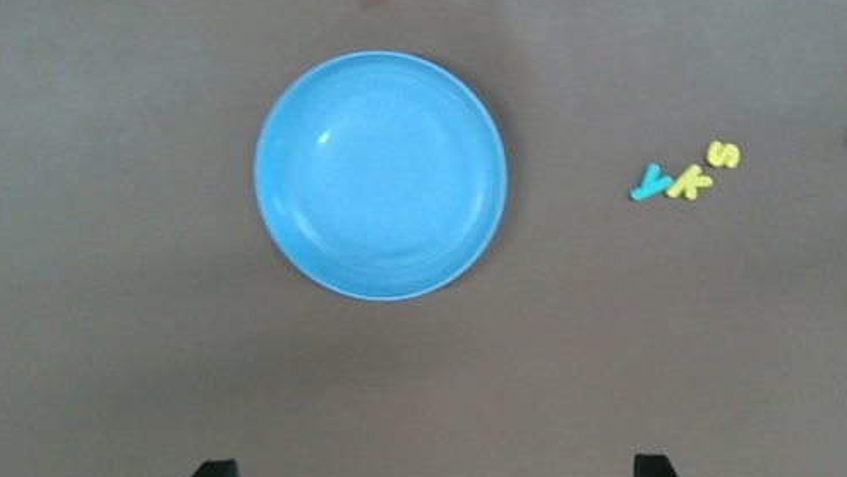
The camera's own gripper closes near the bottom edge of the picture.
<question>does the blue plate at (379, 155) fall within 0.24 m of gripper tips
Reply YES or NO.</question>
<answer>NO</answer>
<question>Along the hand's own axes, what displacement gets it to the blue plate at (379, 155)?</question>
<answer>0.073 m to the left, then 0.080 m up, then 0.382 m forward</answer>
